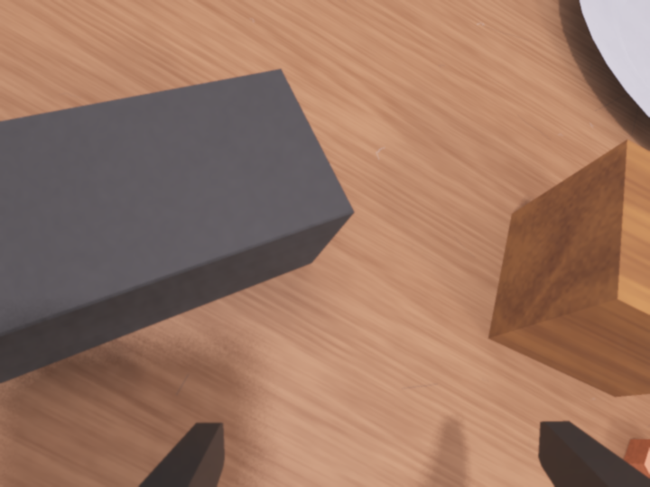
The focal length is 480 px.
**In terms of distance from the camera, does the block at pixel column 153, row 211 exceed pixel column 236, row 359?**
no

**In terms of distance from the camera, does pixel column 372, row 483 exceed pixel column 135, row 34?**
no

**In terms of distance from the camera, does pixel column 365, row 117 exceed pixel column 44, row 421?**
yes

